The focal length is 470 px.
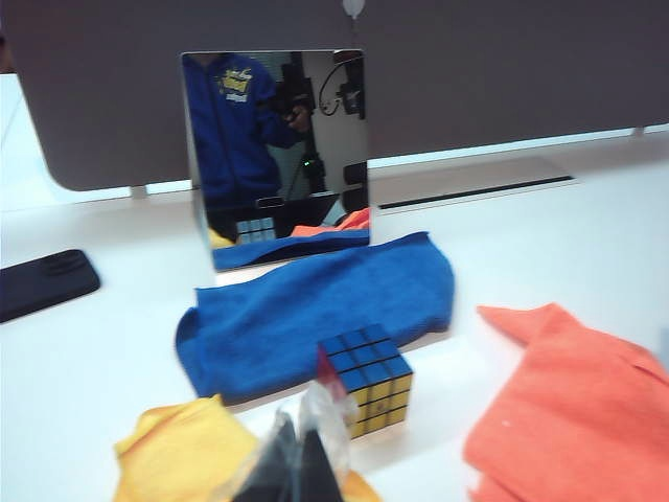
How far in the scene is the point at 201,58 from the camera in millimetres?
472

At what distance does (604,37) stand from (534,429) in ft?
2.476

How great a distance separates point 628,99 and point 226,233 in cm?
85.8

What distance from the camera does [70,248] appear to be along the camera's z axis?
567 mm

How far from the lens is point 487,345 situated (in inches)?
18.41

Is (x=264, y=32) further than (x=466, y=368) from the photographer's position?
Yes

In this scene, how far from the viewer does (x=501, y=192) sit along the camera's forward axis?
2.477ft

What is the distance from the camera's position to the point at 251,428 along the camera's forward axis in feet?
1.236

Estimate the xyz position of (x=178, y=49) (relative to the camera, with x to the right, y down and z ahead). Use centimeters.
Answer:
(-20.3, -24.9, 58.6)

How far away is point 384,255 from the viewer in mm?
577

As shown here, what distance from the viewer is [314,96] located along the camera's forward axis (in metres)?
0.529

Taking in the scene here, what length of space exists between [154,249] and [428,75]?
1.589 ft

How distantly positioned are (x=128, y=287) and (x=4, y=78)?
0.926 m

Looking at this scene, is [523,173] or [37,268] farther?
[523,173]

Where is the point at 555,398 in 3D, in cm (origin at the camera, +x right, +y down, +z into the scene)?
(17.7, 12.3, 39.9)

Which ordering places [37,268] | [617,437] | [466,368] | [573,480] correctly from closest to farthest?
[573,480]
[617,437]
[466,368]
[37,268]

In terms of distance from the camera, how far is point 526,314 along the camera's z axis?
46.8 cm

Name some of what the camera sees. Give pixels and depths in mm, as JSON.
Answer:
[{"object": "cube", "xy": [366, 380], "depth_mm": 349}, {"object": "rag", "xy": [315, 307], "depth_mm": 490}]
